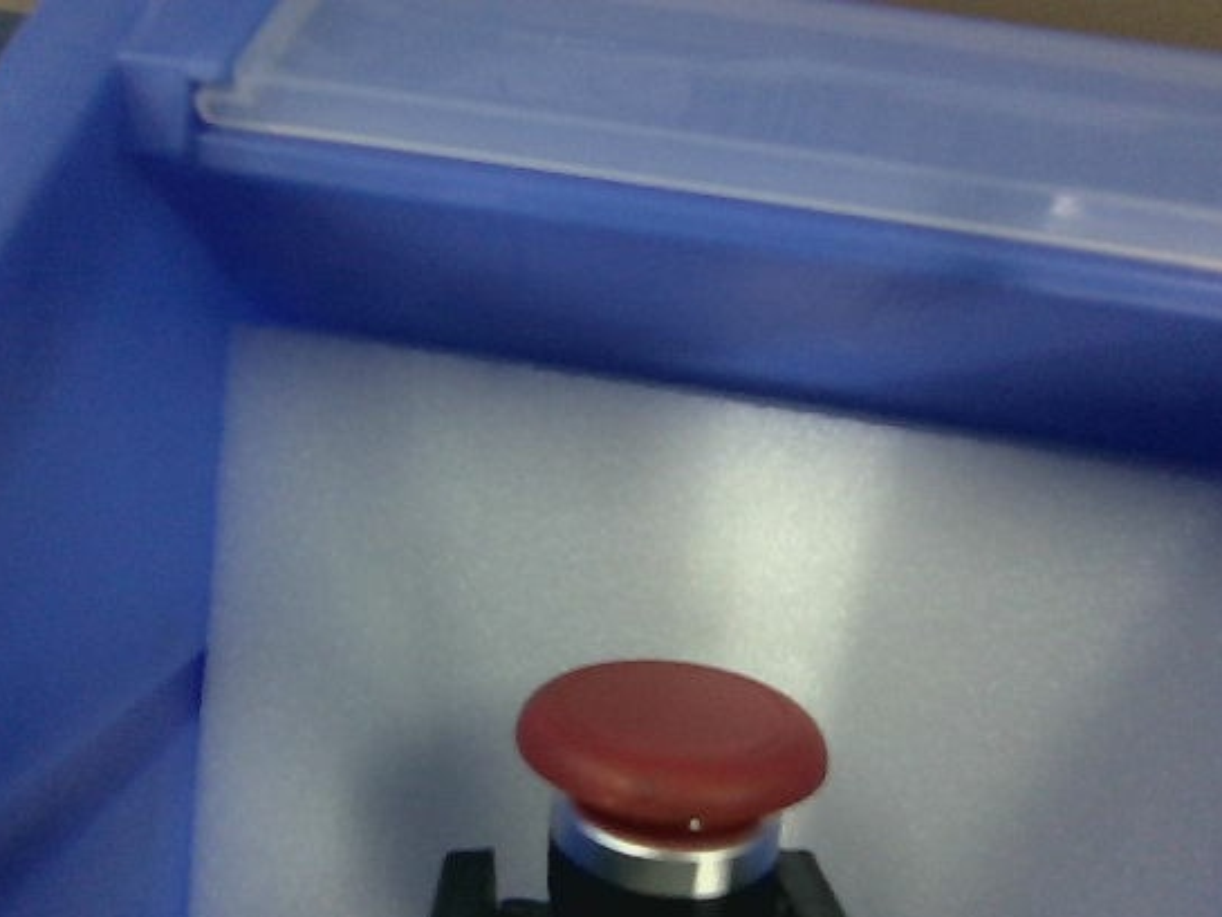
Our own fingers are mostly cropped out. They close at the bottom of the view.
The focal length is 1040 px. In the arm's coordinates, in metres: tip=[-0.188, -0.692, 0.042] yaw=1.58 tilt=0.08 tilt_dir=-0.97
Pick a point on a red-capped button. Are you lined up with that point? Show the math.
Red-capped button: at (669, 749)
Where the gripper would land: (628, 881)
Offset right in the picture ≈ 0.005 m
Offset up in the picture ≈ 0.036 m
Picture right, in the arm's axes = (cos(yaw), sin(yaw)) = (cos(1.58), sin(1.58)) = (-0.009, 1.000)
Picture up, in the arm's axes = (-sin(yaw), cos(yaw)) = (-1.000, -0.009)
Move = offset right × picture right + offset up × picture up = 0.005 × (-0.009, 1.000) + 0.036 × (-1.000, -0.009) = (-0.036, 0.005) m
New position = tip + move = (-0.188, -0.692) + (-0.036, 0.005) = (-0.224, -0.687) m
Length of the move = √((-0.036)² + 0.005²) = 0.036 m
Lined up (within 0.02 m)? 0.036 ≥ 0.02, so no
